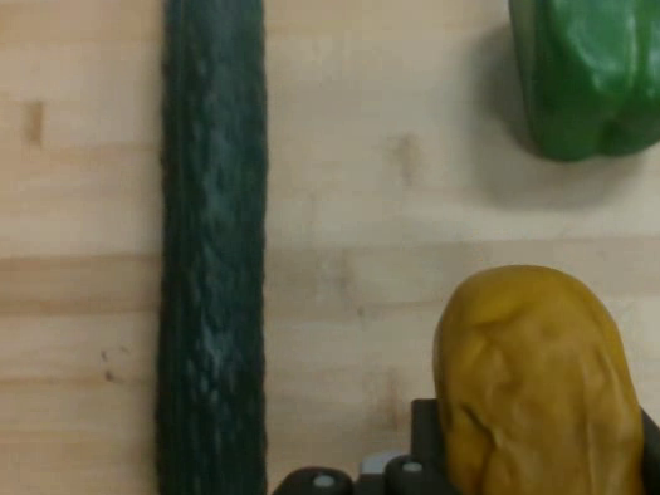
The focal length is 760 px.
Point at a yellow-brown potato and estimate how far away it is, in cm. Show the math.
Pixel: (541, 402)
Edges: (441, 420), (639, 405)
Span in pixels = sqrt((639 - 441)^2 + (420 - 405)^2) = 199 px
Physical span ≈ 4.0 cm
Distance from the camera = focal length * physical span / span in pixels = 760 * 4.0 / 199 = 15.3 cm
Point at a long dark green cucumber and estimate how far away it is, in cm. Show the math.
Pixel: (213, 313)
Edges: (161, 300), (263, 300)
Span in pixels = 263 - 161 = 102 px
Physical span ≈ 3.4 cm
Distance from the camera = focal length * physical span / span in pixels = 760 * 3.4 / 102 = 25.3 cm
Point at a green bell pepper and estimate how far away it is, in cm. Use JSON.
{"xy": [610, 69], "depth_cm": 24.2}
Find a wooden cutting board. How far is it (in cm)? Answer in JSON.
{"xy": [377, 277], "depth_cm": 28.8}
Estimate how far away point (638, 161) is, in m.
0.297
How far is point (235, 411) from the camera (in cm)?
24.7
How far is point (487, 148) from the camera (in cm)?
30.1
